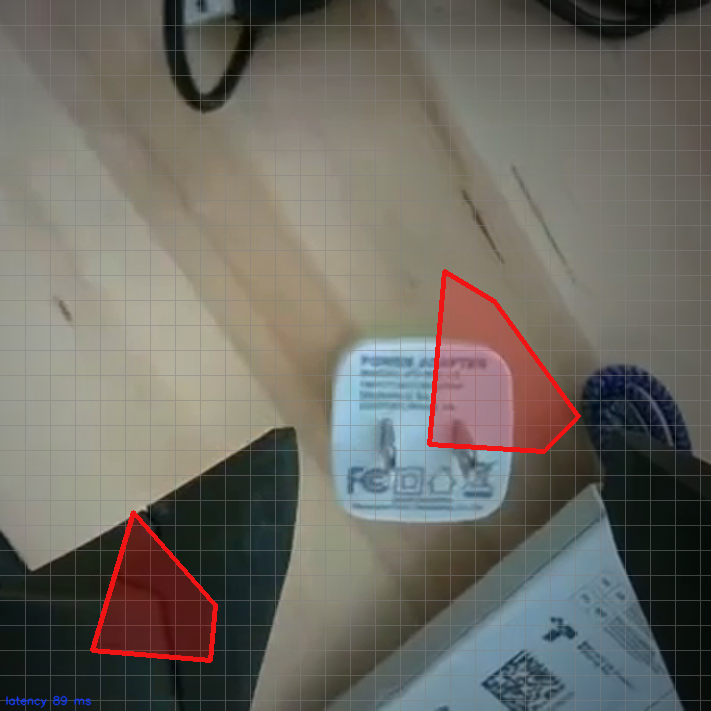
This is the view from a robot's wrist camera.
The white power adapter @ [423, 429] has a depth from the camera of 14 cm.
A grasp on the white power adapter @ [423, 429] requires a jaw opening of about 4 cm.
